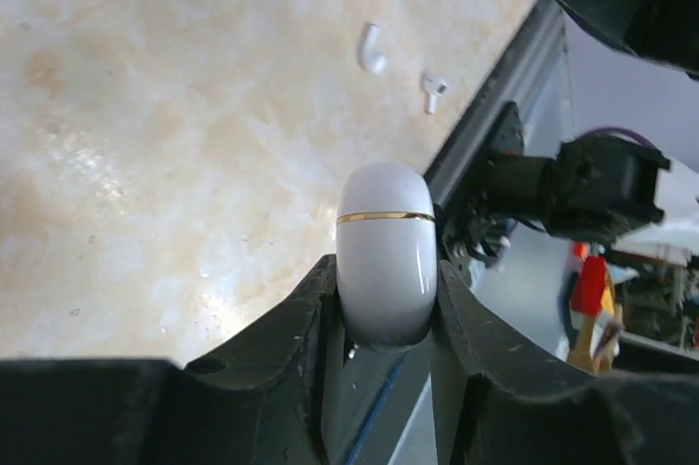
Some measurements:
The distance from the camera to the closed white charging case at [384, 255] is 0.106 m.
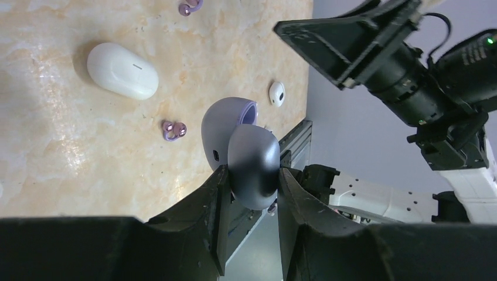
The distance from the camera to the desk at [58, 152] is 0.206 m.
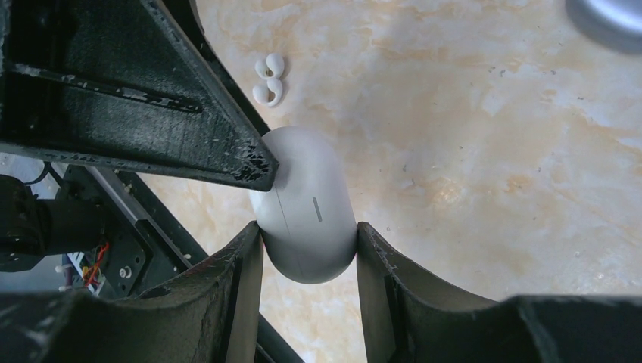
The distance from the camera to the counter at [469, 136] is 0.221 m.
